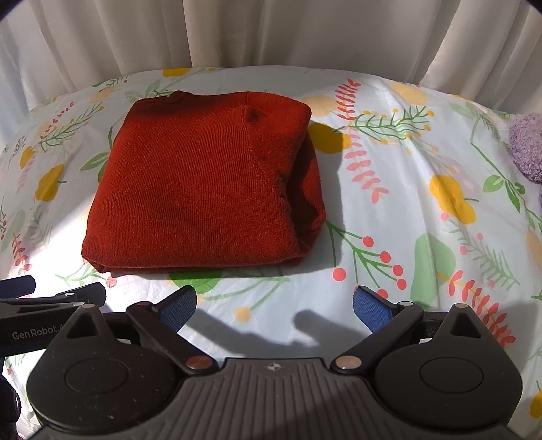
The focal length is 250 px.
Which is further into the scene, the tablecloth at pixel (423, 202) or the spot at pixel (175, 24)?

the spot at pixel (175, 24)

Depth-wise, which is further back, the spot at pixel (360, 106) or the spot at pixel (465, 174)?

the spot at pixel (360, 106)

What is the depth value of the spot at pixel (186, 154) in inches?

9.1 inches

